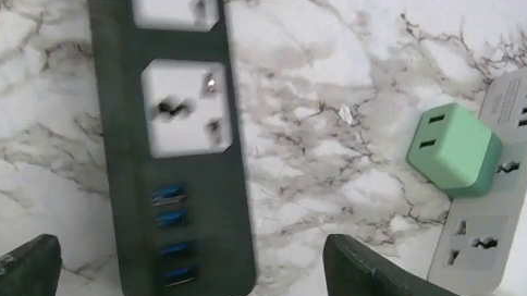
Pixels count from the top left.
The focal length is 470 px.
> To make more packing room between the gripper and the green plug, which direction should the green plug be pushed, as seen from the camera, right or left?
right
> With image x growing to the right, if the target is the black power strip at pixel column 160, row 39 and the gripper is at the green plug, is the error (target x minus gripper x) negative or positive?
negative
> Exchanging the white power strip at pixel column 490, row 262 with the black power strip at pixel column 160, row 39, does the white power strip at pixel column 490, row 262 travel toward the image's left or right side?
left
> A curtain is raised over the photo from its bottom edge. Which of the black power strip at pixel column 160, row 39 or the green plug gets covered first?
the green plug
